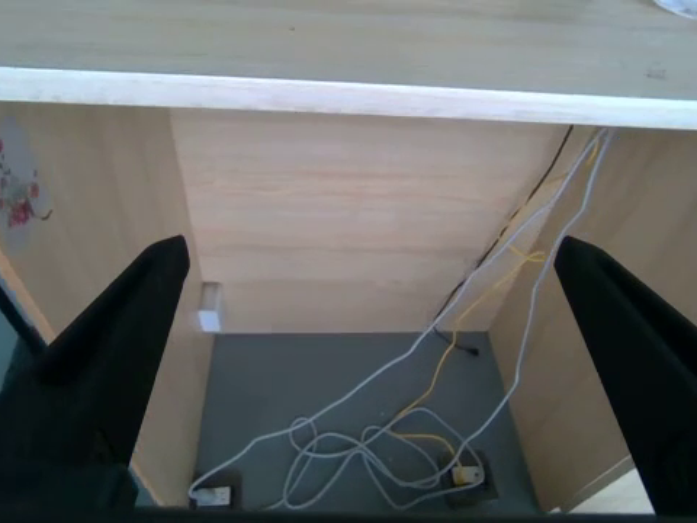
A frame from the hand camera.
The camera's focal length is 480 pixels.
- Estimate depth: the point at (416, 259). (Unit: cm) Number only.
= 111.9
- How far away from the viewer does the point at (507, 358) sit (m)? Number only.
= 1.234
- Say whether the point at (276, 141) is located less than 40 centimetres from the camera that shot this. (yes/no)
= no
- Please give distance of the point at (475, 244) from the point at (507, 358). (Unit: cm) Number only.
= 33.6
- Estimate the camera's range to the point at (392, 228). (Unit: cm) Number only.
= 104.2
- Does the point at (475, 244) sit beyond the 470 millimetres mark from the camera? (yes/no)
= yes
